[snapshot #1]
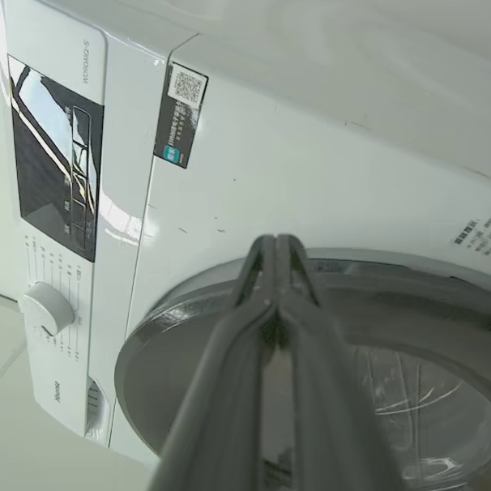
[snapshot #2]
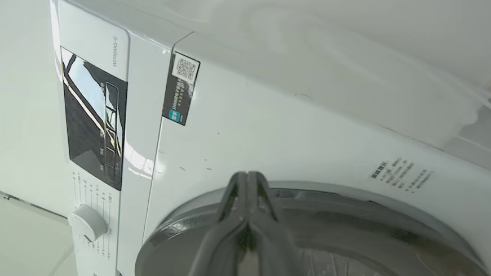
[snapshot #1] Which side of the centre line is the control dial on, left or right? left
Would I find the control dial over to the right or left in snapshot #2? left
